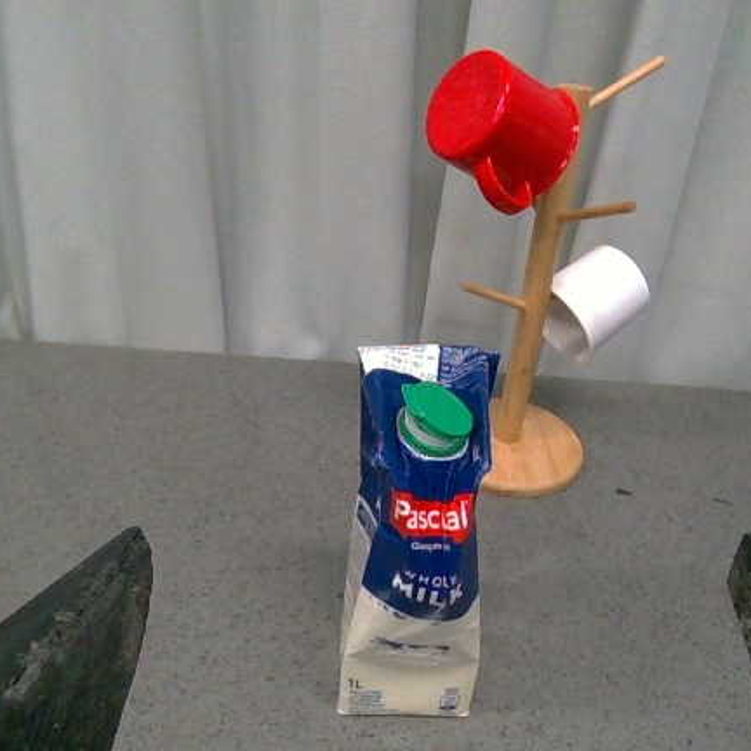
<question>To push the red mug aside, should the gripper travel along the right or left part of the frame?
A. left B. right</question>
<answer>B</answer>
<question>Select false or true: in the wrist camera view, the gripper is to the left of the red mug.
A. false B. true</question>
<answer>B</answer>
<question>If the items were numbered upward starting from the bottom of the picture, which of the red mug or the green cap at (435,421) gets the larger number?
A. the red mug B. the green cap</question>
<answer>A</answer>
